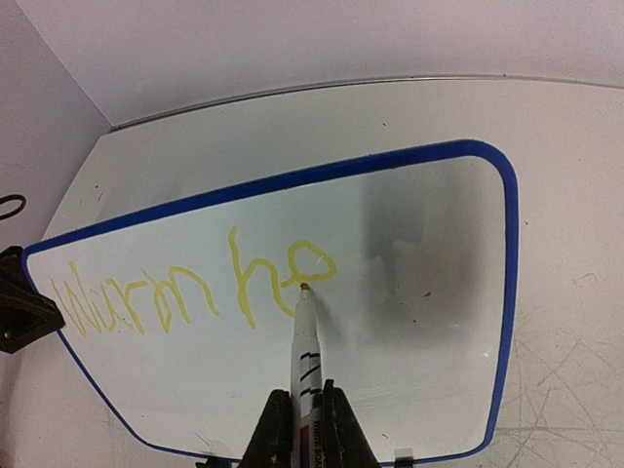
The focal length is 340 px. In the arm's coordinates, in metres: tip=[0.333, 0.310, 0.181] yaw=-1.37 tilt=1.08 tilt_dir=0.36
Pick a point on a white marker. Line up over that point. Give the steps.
White marker: pixel (303, 341)
Where the gripper would land: (360, 415)
Error right in the picture ≈ -0.005 m
Error up in the picture ≈ 0.022 m
Picture right, in the arm's axes = (cos(yaw), sin(yaw)) = (cos(-1.37), sin(-1.37)) = (0.199, -0.980)
Picture up, in the arm's axes = (-sin(yaw), cos(yaw)) = (0.980, 0.199)
Move = error right * picture right + error up * picture up = -0.005 * (0.199, -0.980) + 0.022 * (0.980, 0.199) = (0.021, 0.009) m
Goal = tip + move = (0.333, 0.310) + (0.021, 0.009) = (0.354, 0.319) m
Length of the move = sqrt(0.021^2 + 0.009^2) = 0.023 m
Already lined up (within 0.02 m)? 0.023 >= 0.02, so no
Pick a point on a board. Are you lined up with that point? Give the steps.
Board: pixel (429, 322)
Where the gripper would land: (360, 415)
Error right in the picture ≈ 0.042 m
Error up in the picture ≈ 0.036 m
Picture right, in the arm's axes = (cos(yaw), sin(yaw)) = (cos(-1.37), sin(-1.37)) = (0.199, -0.980)
Picture up, in the arm's axes = (-sin(yaw), cos(yaw)) = (0.980, 0.199)
Move = error right * picture right + error up * picture up = 0.042 * (0.199, -0.980) + 0.036 * (0.980, 0.199) = (0.044, -0.034) m
Goal = tip + move = (0.333, 0.310) + (0.044, -0.034) = (0.377, 0.276) m
Length of the move = sqrt(0.044^2 + (-0.034)^2) = 0.056 m
Lined up (within 0.02 m)? 0.056 >= 0.02, so no
